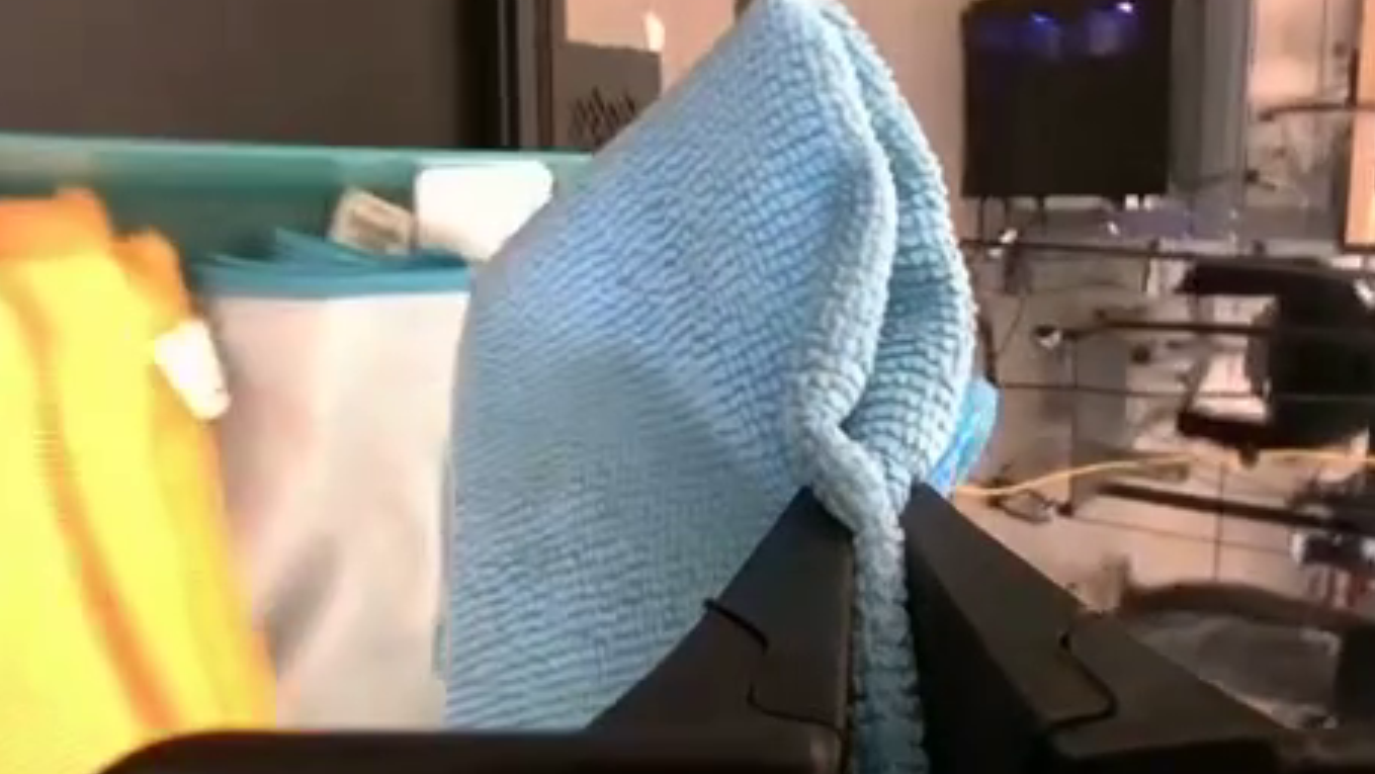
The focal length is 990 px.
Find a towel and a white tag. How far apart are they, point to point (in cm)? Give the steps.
Towel: at (717, 347), depth ~ 11.5 cm
White tag: at (186, 347), depth ~ 21.8 cm
Offset across the image ~ 12.3 cm
Depth offset = 21.8 - 11.5 = 10.3 cm
Distance = sqrt(offset across the image**2 + depth offset**2) = sqrt(12.3**2 + 10.3**2) = 16.0 cm
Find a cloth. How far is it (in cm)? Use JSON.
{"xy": [332, 317], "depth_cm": 23.7}
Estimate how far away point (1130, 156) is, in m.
2.227
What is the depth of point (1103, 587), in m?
3.087
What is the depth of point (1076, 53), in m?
2.308
